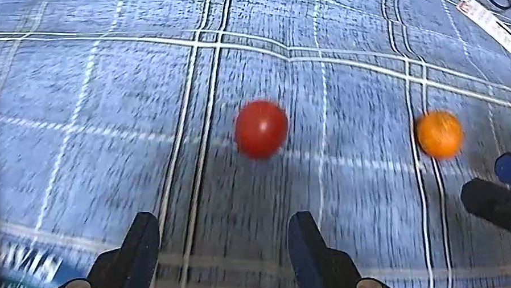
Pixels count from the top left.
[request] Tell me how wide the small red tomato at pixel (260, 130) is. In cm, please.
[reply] 2.8 cm.
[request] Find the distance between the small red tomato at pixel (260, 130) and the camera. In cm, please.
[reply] 18.4 cm.
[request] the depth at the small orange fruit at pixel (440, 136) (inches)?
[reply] 7.5 in.
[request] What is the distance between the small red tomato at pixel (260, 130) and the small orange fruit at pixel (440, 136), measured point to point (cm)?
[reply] 11.8 cm.
